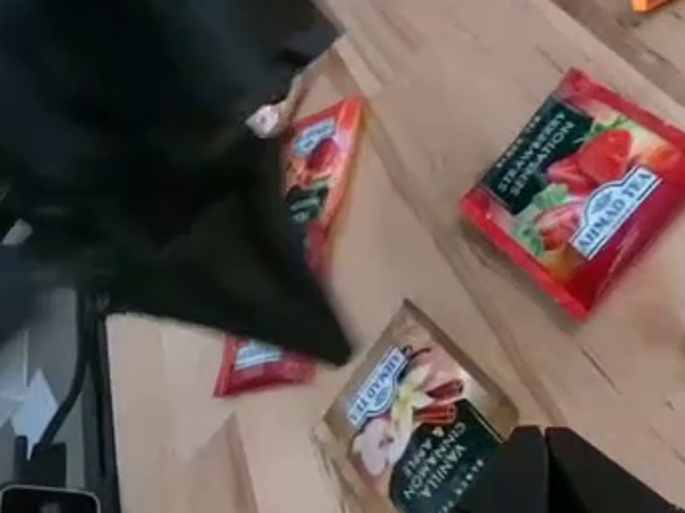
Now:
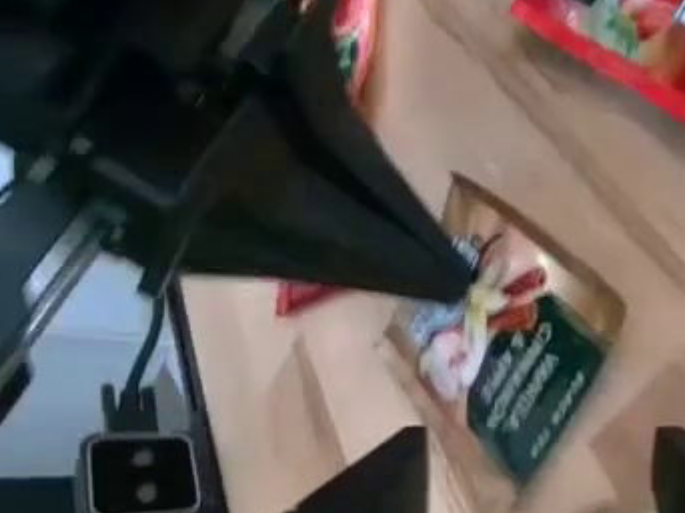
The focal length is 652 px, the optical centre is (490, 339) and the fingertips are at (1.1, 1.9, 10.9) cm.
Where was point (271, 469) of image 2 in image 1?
out of view
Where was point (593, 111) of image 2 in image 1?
[508, 288]
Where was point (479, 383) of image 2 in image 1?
[402, 463]
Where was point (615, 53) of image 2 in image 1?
[527, 252]
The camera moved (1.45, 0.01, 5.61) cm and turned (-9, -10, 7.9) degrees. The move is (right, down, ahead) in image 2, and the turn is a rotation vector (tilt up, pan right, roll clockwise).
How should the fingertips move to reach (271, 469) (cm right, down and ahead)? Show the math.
Match in image 1: out of view, so can't triangulate
Estimated depth ≈ 26.4 cm
Right of the camera = (x − centre x) × depth / focal length = (271 − 490) × 26.4 / 652 = -8.9 cm
Down from the camera = (y − centre y) × depth / focal length = (469 − 339) × 26.4 / 652 = 5.3 cm
Offset = (right, down, depth) − fingertips = (-8.9, 5.3, 26.4) − (1.1, 1.9, 10.9) = (-10.0, 3.4, 15.5) cm
Would closing now pinch that exact spot? no
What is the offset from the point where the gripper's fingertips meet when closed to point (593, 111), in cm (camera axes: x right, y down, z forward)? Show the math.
Match in image 1: (508, 288)
Lens distortion: small
With the camera's turn undone = (508, 288) rotated by (9, 10, -7.9) degrees = (611, 171)
Parallax in y = 171 − 111 = 60 px
Pixels from centre = 171 − 339 = -168 px
Depth = (focal length × move down − pixels from centre × move ahead) / parallax = (652 × 0.01 − (-168) × 5.61) / 60 = (6.52 − (-942.48)) / 60 = 949 / 60 = 15.8 cm
Right of the camera = (x − centre x) × depth / focal length = (593 − 490) × 15.8 / 652 = 2.5 cm
Down from the camera = (y − centre y) × depth / focal length = (111 − 339) × 15.8 / 652 = -5.5 cm
Offset = (right, down, depth) − fingertips = (2.5, -5.5, 15.8) − (1.1, 1.9, 10.9) = (1.4, -7.4, 4.9) cm
Would closing now pinch that exact spot? no
